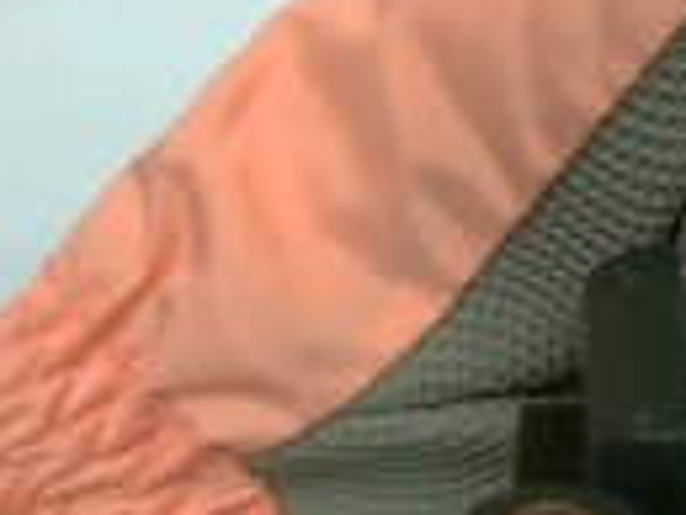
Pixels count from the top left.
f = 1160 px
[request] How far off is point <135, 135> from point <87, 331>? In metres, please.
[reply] 0.046 m.
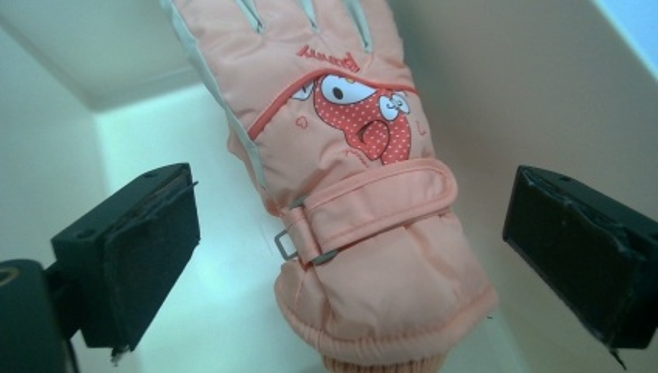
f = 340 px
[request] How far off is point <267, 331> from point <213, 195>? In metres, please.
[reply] 0.105 m.
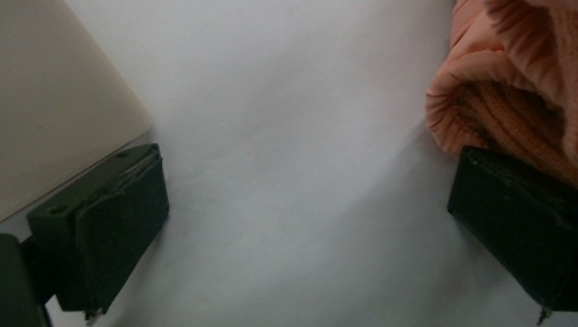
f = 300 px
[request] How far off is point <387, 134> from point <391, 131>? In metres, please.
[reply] 0.002 m.
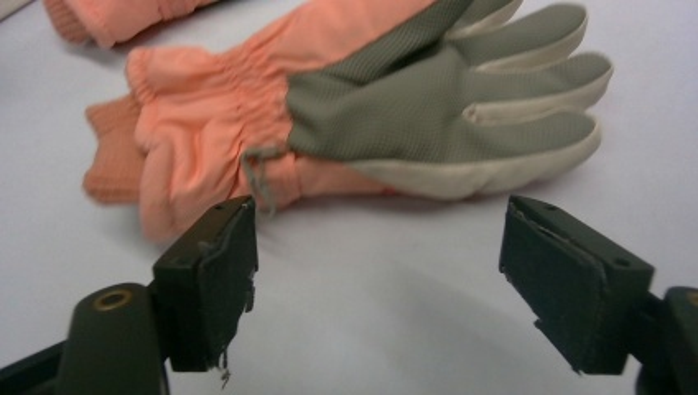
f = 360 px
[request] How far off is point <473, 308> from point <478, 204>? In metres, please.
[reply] 0.048 m.
